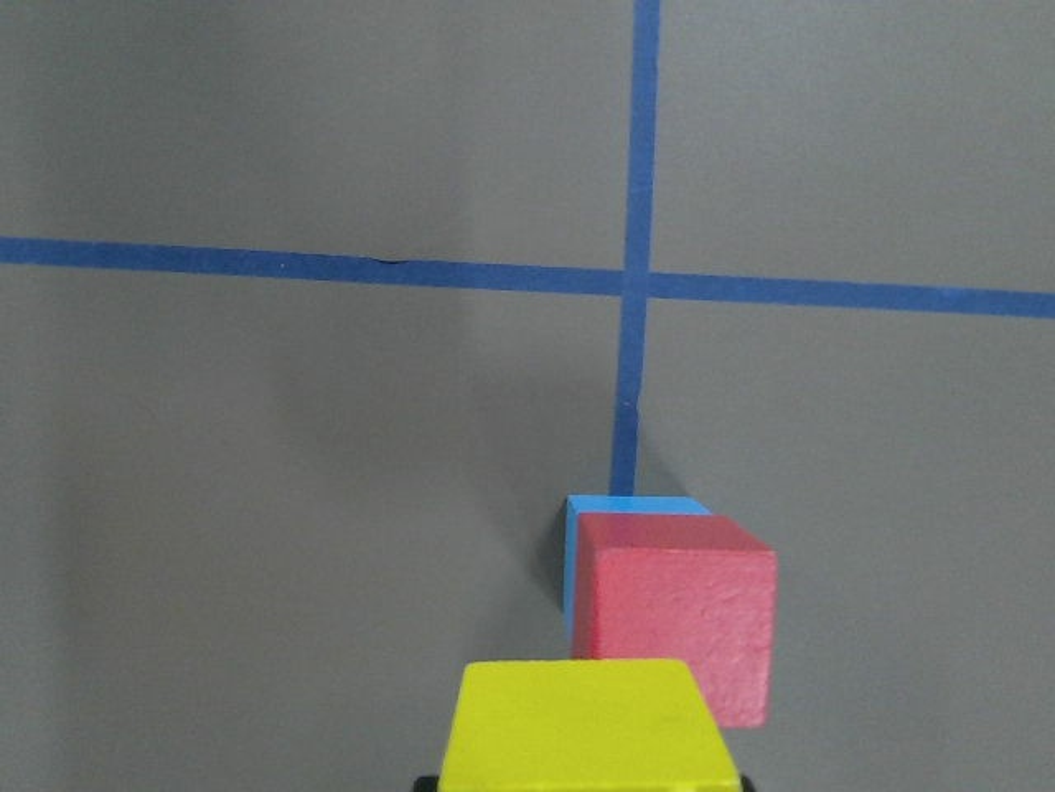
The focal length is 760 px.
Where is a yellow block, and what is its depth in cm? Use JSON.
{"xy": [539, 725], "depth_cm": 14.6}
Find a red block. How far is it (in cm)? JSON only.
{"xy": [679, 586], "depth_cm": 20.8}
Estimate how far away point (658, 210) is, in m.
0.298
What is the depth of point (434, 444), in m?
0.302
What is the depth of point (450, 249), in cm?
29.7
